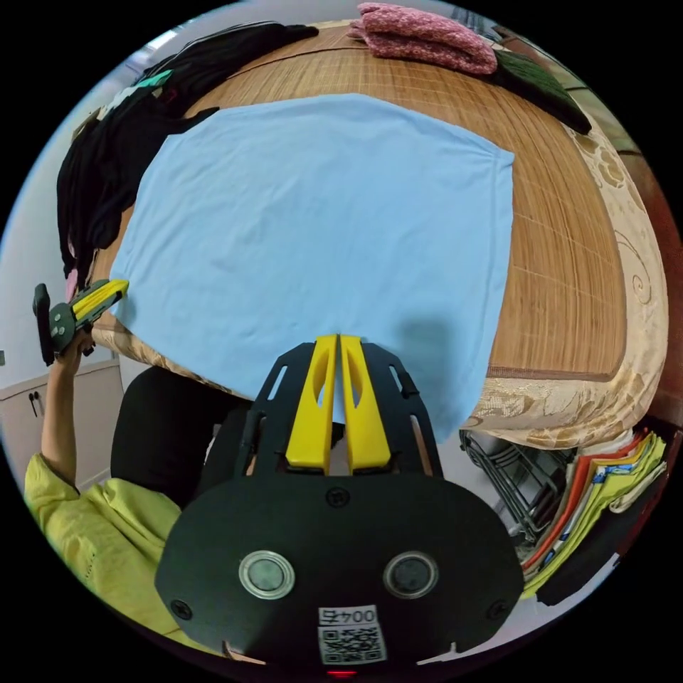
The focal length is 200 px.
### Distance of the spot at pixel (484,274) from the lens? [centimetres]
Approximately 16.3 centimetres.

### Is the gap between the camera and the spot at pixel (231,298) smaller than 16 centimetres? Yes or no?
No.

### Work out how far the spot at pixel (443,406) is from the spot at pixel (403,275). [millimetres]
Approximately 137 millimetres.

